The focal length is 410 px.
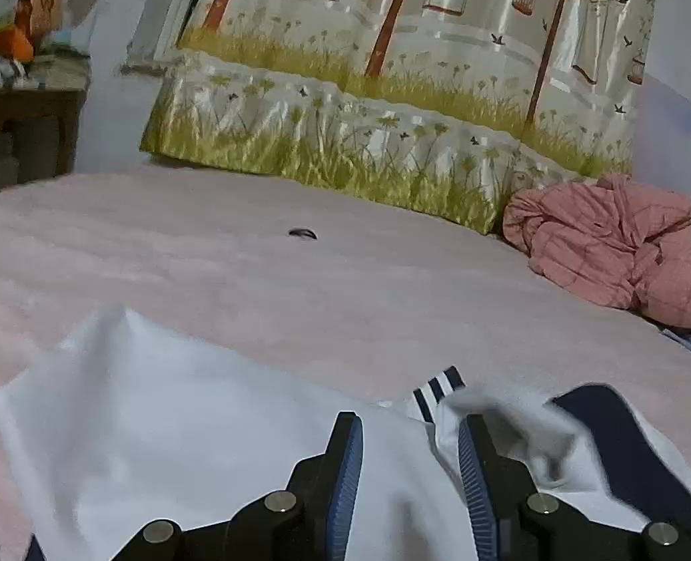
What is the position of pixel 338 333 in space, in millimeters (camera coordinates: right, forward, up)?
(-7, 395, -51)

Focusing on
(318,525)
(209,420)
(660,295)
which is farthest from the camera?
(660,295)

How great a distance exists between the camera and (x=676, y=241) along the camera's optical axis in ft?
2.65

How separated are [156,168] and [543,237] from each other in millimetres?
1104

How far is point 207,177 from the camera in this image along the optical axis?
3.362 feet

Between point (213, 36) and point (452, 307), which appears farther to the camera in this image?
point (213, 36)

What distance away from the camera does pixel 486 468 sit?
0.272 feet

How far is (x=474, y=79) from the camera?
1059 millimetres

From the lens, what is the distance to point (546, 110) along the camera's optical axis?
1.12m

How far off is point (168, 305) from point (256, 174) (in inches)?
36.12

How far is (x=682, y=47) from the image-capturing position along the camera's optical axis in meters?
1.01

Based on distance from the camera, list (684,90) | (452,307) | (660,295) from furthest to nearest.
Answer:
(684,90) → (660,295) → (452,307)

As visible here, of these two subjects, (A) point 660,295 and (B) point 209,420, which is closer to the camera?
(B) point 209,420

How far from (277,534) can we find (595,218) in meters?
1.17

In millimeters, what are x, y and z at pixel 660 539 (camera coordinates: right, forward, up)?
(56, 46, -47)

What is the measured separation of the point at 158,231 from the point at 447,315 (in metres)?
0.42

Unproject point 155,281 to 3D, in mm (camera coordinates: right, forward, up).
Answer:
(-204, 404, 2)

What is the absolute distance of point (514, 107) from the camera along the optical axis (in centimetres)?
108.1

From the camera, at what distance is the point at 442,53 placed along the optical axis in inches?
42.40

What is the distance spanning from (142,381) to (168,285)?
0.716ft

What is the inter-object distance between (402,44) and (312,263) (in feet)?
2.99

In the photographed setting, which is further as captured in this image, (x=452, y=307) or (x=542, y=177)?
(x=542, y=177)

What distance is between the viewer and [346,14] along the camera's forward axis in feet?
3.54
